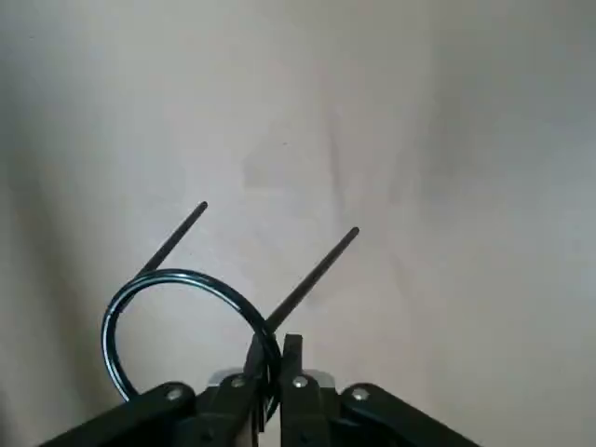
(1) Camera distance of the tripod seen at [191, 276]?
Solution: 13.4 cm.
(2) How far from the camera would you say the spot at pixel [101, 207] is?
Solution: 33.3 cm.
(3) Compute the norm of the vector from the tripod seen at [191, 276] to the spot at pixel [413, 291].
Solution: 21.5 cm.
